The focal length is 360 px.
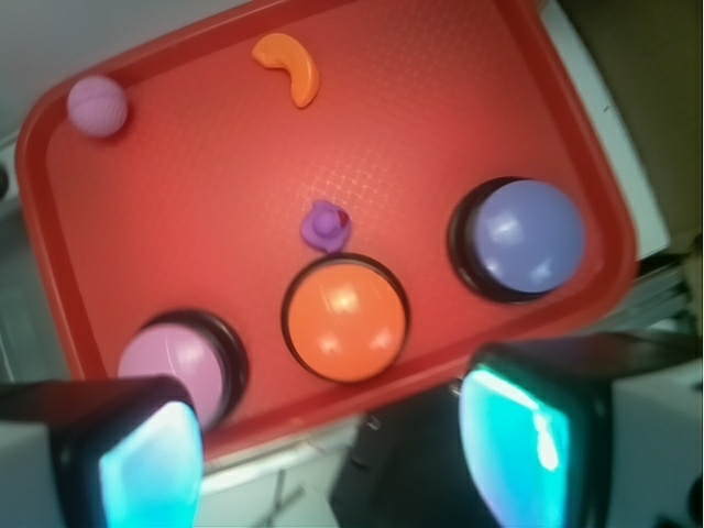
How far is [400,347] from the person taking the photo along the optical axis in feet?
0.73

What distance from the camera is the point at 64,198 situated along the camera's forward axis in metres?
0.27

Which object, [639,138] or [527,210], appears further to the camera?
[639,138]

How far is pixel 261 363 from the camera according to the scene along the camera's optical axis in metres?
0.25

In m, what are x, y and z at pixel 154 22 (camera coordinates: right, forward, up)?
(-0.132, 0.250, 0.181)

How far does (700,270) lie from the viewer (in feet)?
0.76

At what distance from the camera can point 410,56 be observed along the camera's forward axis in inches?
10.37

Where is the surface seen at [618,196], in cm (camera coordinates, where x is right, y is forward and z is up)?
(19.8, 23.9, 5.1)

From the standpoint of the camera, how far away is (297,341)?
0.722 feet

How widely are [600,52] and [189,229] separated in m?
0.34

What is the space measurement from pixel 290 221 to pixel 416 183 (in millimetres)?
93

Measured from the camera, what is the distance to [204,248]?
10.22 inches

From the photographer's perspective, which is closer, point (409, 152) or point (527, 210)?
point (527, 210)

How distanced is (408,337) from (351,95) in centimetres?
17.9

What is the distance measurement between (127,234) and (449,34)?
284 millimetres

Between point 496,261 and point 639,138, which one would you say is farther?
point 639,138

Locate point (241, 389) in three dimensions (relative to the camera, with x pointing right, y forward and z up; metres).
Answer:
(-0.063, 0.246, -0.082)

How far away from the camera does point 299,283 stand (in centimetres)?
22.8

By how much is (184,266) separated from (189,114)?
4.50 inches

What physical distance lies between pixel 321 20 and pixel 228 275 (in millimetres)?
205

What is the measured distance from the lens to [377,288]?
0.22 metres
